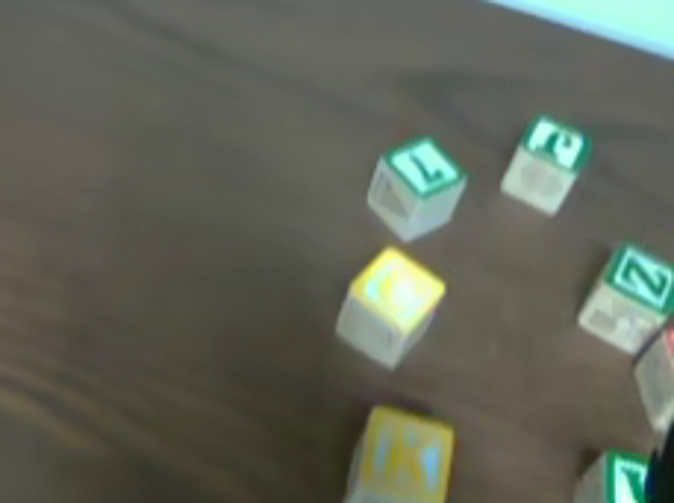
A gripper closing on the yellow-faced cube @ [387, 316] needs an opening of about 33 mm.
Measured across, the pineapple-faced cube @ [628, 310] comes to 32 mm.
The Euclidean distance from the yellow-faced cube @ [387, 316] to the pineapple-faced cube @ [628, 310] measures 108 mm.
